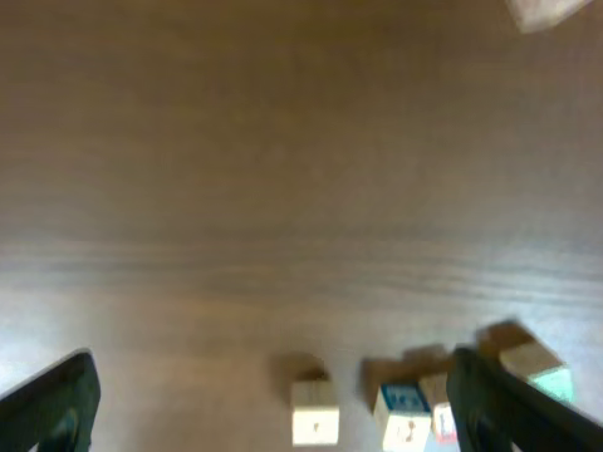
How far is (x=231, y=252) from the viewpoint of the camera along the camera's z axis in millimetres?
272

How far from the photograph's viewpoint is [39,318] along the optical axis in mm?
276

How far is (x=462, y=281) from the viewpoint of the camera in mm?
290

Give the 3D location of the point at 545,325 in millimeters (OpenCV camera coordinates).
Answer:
(178, 73, 306)

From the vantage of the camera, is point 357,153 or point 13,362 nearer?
point 357,153

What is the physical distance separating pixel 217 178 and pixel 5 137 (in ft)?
0.434

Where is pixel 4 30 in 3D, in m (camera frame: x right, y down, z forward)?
(-0.170, -0.112, 0.222)

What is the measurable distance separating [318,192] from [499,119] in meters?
0.120

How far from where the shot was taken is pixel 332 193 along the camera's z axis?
0.869 ft

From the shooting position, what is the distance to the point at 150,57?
0.232m

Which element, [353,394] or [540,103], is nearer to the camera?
[540,103]

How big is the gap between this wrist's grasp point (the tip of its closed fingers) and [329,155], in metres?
0.182

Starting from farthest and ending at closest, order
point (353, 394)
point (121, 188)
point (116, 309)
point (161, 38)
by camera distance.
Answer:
point (353, 394) > point (116, 309) > point (121, 188) > point (161, 38)

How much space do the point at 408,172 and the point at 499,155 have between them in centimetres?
5.8

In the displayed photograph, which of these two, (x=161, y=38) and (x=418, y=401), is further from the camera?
(x=418, y=401)

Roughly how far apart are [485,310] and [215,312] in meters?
0.192

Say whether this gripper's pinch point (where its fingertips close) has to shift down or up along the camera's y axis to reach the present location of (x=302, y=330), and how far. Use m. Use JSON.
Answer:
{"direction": "down", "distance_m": 0.041}

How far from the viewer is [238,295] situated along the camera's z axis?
282mm

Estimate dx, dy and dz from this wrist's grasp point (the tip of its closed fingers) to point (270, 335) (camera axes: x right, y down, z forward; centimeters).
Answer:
(-1.6, 4.5, 19.8)

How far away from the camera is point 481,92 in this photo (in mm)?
253

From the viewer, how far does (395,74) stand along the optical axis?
246mm

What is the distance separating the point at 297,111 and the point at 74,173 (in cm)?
14.5

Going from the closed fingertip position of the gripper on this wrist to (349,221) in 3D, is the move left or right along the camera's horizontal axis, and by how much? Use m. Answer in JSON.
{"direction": "right", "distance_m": 0.038}

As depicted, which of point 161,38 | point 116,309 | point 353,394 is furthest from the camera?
point 353,394

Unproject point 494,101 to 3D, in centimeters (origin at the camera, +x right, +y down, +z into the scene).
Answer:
(11.7, -7.6, 25.5)

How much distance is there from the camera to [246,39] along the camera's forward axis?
0.765ft

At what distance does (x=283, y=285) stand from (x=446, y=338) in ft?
0.417
